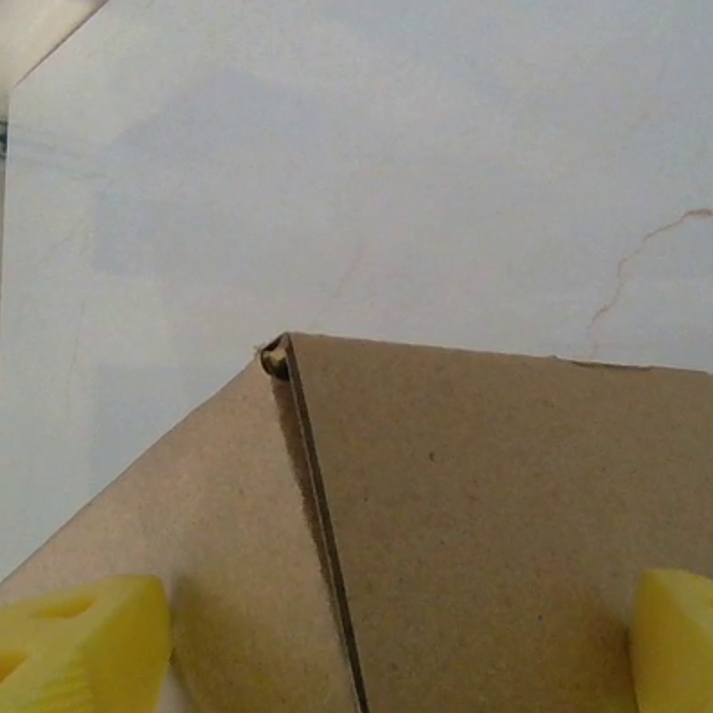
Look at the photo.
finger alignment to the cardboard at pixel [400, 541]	Right 0.0 cm; up 1.7 cm
